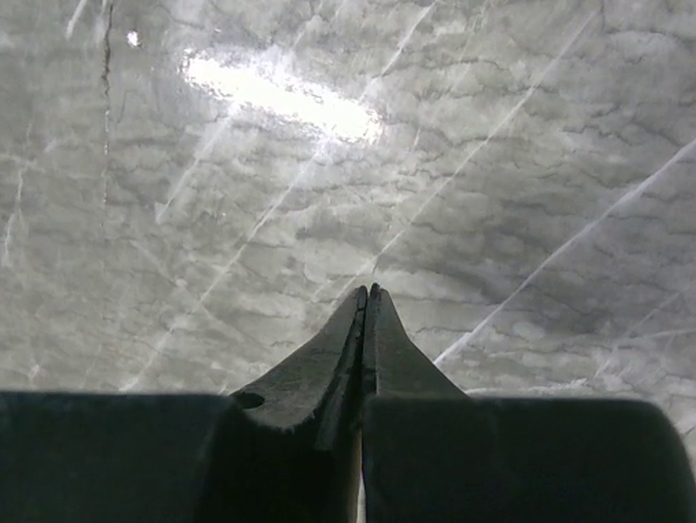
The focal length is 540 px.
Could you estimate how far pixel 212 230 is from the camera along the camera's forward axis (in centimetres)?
18.8

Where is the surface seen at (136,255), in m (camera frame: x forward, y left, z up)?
(0.202, 0.077, 0.002)

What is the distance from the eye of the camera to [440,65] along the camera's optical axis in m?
0.142

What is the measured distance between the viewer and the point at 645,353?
0.537 feet

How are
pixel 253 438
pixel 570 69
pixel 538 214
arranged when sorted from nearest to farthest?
pixel 253 438
pixel 570 69
pixel 538 214

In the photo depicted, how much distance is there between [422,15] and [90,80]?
0.355 feet

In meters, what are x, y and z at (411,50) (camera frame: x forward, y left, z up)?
(0.142, -0.017, 0.057)

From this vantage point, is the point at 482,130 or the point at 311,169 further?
the point at 311,169

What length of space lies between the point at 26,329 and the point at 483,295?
192 millimetres

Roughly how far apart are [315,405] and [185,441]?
1.57 inches

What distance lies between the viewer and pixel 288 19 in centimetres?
14.7

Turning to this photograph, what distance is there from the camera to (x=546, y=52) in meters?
0.133

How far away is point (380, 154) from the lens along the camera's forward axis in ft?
0.519

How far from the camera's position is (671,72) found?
126 mm

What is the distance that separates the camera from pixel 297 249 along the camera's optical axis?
182 mm

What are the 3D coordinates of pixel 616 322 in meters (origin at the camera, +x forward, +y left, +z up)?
(0.162, -0.083, -0.019)

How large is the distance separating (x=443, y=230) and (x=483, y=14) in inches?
2.45

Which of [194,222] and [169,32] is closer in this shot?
[169,32]

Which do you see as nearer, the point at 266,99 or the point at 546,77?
the point at 546,77

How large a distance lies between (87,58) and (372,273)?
4.41 inches

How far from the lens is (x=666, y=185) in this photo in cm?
13.9

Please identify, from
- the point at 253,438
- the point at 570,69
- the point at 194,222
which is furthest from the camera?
the point at 194,222

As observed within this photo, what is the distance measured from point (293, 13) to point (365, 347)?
0.097 m
